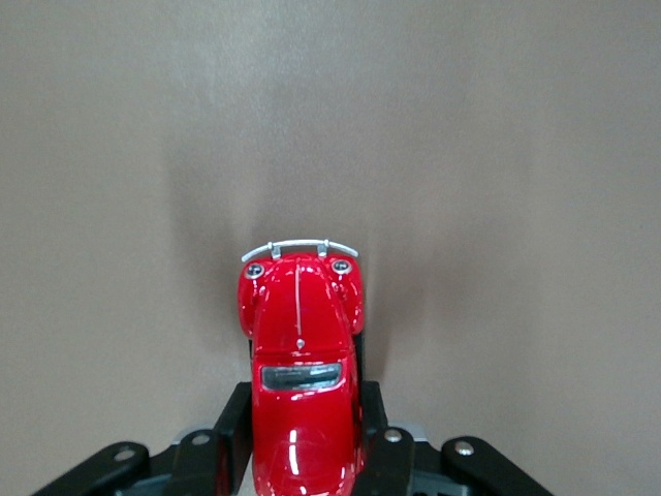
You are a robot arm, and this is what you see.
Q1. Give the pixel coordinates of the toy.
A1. 300,341

